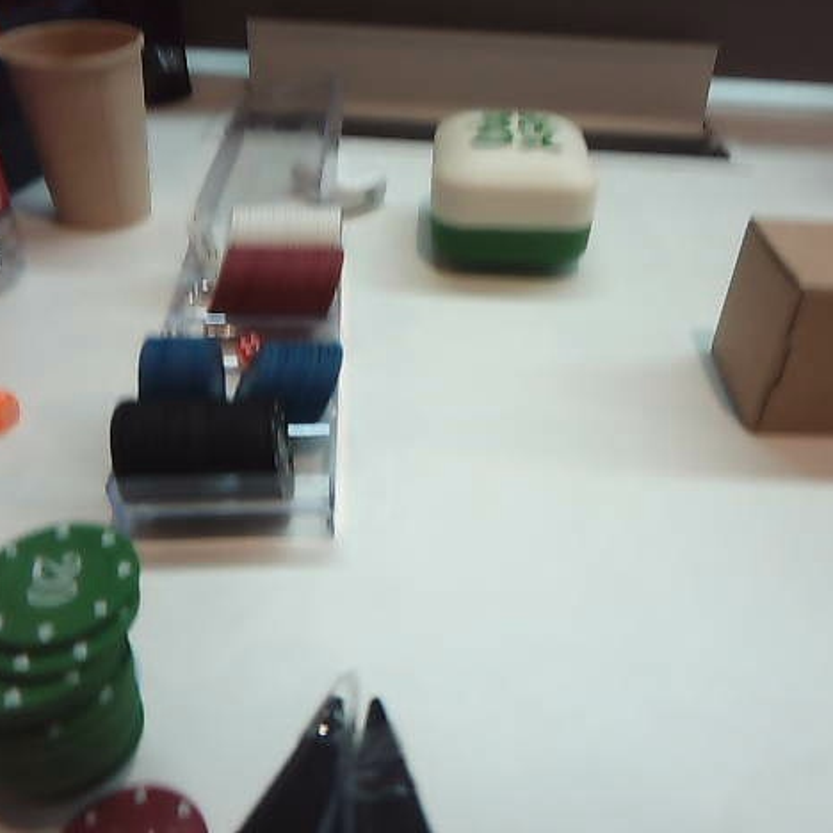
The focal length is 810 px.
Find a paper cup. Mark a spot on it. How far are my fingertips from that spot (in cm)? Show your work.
Where the fingertips would meet: at (350, 731), depth: about 9.5 cm
Paper cup: at (77, 113), depth: about 41.8 cm
Ahead = object depth - fingertip depth = 41.8 - 9.5 = 32.3 cm
Right of the fingertips: about -17.2 cm
Down from the fingertips: about -19.0 cm
Total distance = sqrt(ahead^2 + right^2 + down^2) = sqrt(32.3^2 + (-17.2)^2 + (-19.0)^2) = 41.2 cm
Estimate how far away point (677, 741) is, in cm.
23.0
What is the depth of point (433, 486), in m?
0.308
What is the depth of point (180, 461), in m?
0.264
